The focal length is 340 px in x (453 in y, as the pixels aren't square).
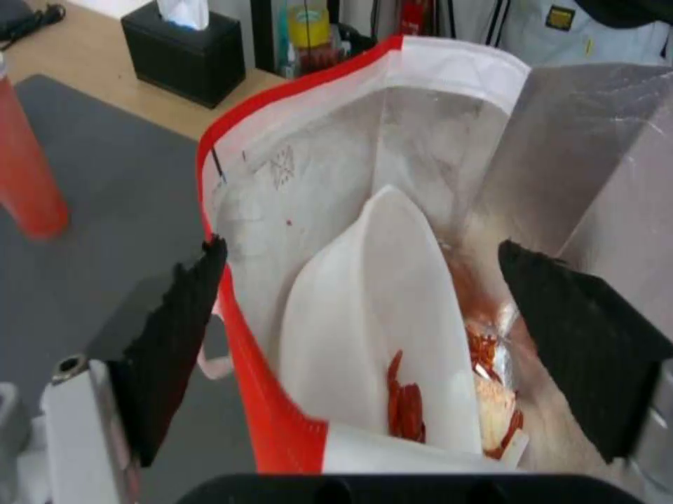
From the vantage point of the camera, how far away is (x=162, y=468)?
14.03 inches

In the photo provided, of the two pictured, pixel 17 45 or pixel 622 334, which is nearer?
pixel 622 334

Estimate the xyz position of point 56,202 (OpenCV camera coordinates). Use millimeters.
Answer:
(-405, -54, 488)

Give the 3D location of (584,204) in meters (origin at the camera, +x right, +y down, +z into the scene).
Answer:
(0.203, -0.029, 0.276)

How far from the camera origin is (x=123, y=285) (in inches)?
18.31

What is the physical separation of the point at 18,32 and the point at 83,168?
471 millimetres

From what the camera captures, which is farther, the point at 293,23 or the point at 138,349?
the point at 293,23

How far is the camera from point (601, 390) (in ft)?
0.28

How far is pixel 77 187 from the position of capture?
1.796ft

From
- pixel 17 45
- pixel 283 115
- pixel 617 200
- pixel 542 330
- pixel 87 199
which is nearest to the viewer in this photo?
pixel 542 330

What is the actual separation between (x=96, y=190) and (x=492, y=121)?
23.06 inches

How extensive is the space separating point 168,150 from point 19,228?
0.755 feet

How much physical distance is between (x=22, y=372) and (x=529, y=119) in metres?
0.56

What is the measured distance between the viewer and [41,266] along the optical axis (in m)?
0.47

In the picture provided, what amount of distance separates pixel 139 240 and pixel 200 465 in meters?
0.28

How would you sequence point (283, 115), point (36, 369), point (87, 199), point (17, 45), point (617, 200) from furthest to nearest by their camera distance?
point (17, 45) → point (87, 199) → point (36, 369) → point (617, 200) → point (283, 115)

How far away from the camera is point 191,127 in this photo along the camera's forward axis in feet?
2.18

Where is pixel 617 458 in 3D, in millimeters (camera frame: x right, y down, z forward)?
(68, 38, 82)

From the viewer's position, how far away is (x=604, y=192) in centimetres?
26.4

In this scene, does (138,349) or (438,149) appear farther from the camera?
(438,149)

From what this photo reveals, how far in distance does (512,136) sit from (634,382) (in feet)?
0.71

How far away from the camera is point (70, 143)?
0.59 m

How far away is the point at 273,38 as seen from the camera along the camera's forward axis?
955mm
